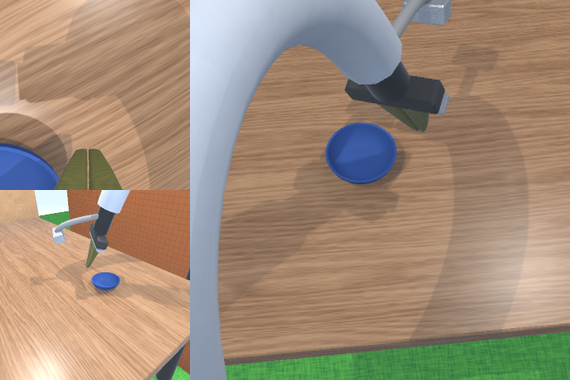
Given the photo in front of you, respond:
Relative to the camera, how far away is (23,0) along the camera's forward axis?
125 mm

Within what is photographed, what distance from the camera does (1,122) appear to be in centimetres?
14.8

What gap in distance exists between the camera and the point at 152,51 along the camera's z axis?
0.513 ft

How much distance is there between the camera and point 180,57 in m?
0.16

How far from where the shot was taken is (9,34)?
130 millimetres

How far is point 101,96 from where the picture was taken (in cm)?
15.9

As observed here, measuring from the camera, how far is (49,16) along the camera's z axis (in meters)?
0.13

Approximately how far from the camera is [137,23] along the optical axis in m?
0.15

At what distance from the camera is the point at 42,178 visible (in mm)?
165
